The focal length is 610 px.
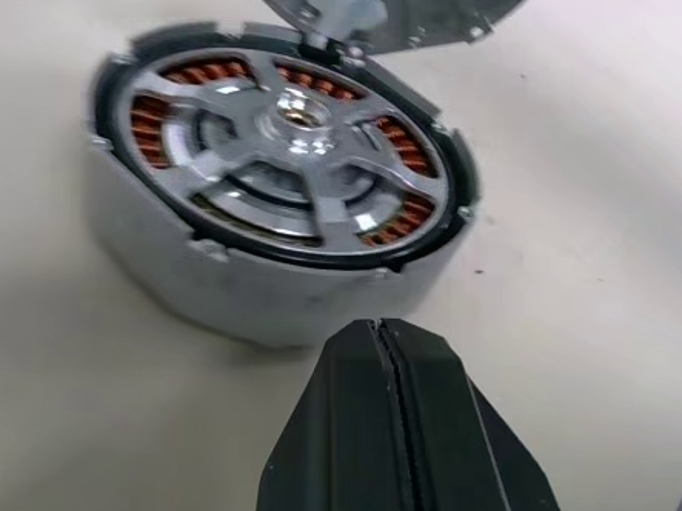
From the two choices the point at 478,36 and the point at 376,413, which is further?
the point at 478,36

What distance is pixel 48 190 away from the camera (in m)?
0.141

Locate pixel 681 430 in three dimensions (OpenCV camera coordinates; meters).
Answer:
(0.085, 0.044, 0.151)

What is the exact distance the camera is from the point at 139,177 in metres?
0.122

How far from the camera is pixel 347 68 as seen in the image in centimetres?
16.8

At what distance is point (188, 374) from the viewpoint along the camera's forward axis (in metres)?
0.118

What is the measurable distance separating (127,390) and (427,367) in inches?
2.50

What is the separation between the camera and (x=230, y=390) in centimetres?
11.9

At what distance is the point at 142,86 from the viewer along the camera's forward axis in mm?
138

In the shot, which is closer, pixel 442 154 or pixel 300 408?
pixel 300 408

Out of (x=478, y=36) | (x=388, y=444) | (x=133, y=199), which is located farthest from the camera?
(x=478, y=36)

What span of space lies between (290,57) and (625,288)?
119mm

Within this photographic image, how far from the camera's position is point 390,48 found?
163mm

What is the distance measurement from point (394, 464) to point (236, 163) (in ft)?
0.279

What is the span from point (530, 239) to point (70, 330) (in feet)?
0.431

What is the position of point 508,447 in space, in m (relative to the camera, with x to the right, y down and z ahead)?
(0.019, 0.022, 0.068)

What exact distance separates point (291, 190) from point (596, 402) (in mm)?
90

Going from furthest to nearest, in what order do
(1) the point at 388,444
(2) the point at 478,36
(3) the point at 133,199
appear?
(2) the point at 478,36, (3) the point at 133,199, (1) the point at 388,444

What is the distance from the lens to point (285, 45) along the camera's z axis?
0.165 m

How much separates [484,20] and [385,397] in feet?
0.381

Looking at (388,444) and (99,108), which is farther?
(99,108)

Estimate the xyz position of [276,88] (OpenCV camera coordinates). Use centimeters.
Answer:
(-1.6, -4.1, 15.2)

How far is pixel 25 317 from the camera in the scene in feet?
0.379
